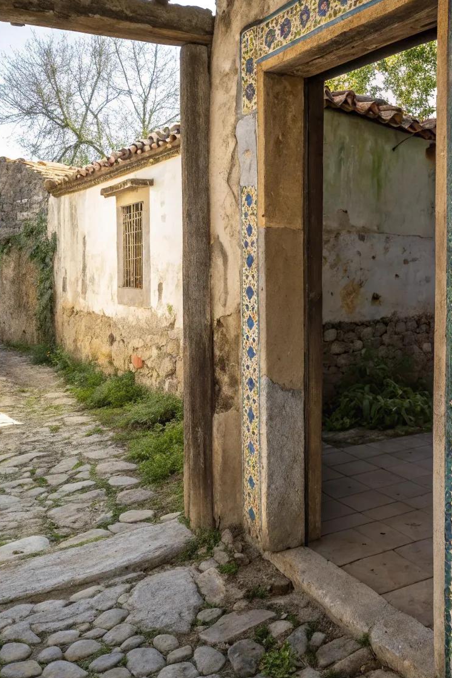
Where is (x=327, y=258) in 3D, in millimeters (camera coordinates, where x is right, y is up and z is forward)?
(1057, 839, 6346)

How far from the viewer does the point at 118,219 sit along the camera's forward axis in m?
8.23

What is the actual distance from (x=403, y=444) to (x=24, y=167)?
966 cm

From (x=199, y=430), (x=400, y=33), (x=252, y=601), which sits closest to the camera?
(x=400, y=33)

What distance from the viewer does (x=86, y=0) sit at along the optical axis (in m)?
3.09

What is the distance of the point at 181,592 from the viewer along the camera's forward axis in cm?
322

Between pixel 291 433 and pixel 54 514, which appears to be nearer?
pixel 291 433

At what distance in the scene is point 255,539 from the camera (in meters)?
3.53

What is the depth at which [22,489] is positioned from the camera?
4.94 meters

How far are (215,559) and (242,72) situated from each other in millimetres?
2670

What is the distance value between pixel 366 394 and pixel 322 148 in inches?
131

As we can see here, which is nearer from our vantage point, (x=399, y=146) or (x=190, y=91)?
(x=190, y=91)

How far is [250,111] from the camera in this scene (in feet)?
10.5

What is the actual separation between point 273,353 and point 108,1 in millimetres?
2049

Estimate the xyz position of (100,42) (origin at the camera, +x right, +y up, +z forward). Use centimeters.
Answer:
(-396, 934, 1893)

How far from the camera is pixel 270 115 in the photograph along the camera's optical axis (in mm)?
3103

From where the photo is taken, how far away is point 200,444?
12.3 feet

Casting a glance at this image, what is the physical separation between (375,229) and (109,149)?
14.2 m

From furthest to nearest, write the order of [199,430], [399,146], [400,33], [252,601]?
[399,146]
[199,430]
[252,601]
[400,33]

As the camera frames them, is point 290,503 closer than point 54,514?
Yes

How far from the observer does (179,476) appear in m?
4.88

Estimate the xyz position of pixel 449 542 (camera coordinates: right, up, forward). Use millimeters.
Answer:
(778, -705, 2172)

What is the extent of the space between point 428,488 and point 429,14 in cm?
315
